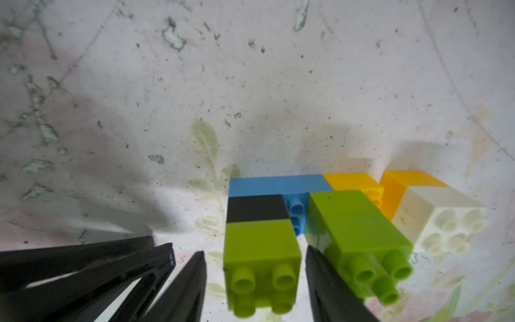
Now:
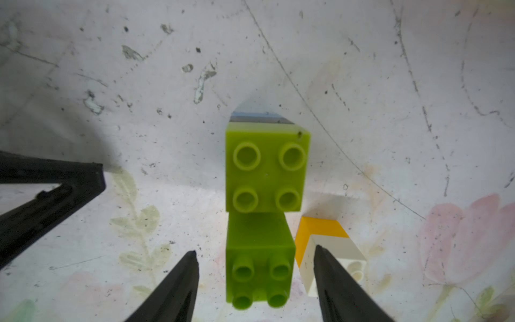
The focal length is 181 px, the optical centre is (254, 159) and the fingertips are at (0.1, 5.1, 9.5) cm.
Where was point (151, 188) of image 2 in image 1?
[233, 143]
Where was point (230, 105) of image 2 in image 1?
[336, 32]
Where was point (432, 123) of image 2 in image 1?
out of view
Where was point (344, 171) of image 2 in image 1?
[451, 116]
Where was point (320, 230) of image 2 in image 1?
[417, 181]
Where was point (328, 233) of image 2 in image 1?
[428, 183]
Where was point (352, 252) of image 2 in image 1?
[466, 200]
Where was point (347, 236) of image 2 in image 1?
[450, 187]
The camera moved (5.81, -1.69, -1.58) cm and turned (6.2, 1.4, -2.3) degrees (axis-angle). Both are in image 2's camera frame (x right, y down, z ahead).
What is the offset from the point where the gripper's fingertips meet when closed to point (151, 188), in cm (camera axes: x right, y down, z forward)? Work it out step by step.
Match in image 1: (233, 143)
Lens distortion: small
With the camera's turn undone = (233, 143) rotated by (-6.2, -1.4, 2.3) degrees = (229, 162)
Parallax in x = 229 − 151 = 78 px
Pixels from centre = 229 − 254 = -25 px
Depth = (focal length × move right − pixels from centre × move ahead) / parallax = (181 × 5.81 − (-25) × (-1.58)) / 78 = (1051.61 − 39.5) / 78 = 1012.11 / 78 = 13.0 cm
Right of the camera ≈ -7.5 cm
Down from the camera ≈ 1.9 cm
From the fingertips = (right, down, depth) − fingertips = (-7.5, 1.9, 13.0) − (0.1, 5.1, 9.5) = (-7.6, -3.2, 3.5) cm
Would the fingertips close on that exact spot? no
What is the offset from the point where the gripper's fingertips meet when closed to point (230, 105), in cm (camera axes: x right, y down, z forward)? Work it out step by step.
Match in image 1: (336, 32)
Lens distortion: small
With the camera's turn undone = (336, 32) rotated by (-6.2, -1.4, 2.3) degrees = (330, 63)
Parallax in x = 330 − 230 = 100 px
Pixels from centre = 330 − 254 = 76 px
Depth = (focal length × move right − pixels from centre × move ahead) / parallax = (181 × 5.81 − 76 × (-1.58)) / 100 = (1051.61 − (-120.08)) / 100 = 1171.69 / 100 = 11.7 cm
Right of the camera ≈ -1.6 cm
Down from the camera ≈ -3.2 cm
From the fingertips = (right, down, depth) − fingertips = (-1.6, -3.2, 11.7) − (0.1, 5.1, 9.5) = (-1.7, -8.3, 2.2) cm
Would the fingertips close on that exact spot? no
